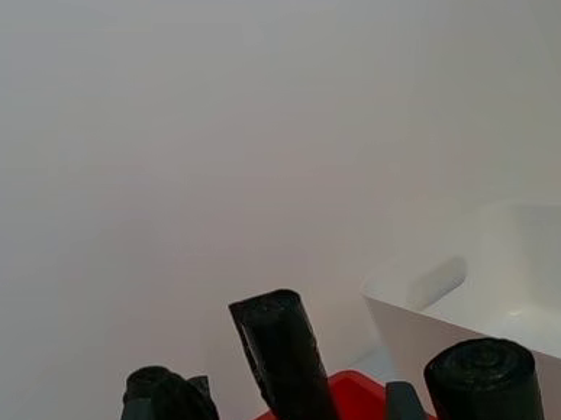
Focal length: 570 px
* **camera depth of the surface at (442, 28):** 58.8 cm.
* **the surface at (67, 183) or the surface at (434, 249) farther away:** The surface at (434, 249).
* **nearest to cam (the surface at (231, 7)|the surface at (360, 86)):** The surface at (231, 7).
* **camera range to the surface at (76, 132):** 42.4 cm.
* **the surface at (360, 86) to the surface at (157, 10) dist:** 20.4 cm.
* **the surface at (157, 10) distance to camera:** 44.4 cm.
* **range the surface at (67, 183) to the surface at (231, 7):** 19.7 cm.
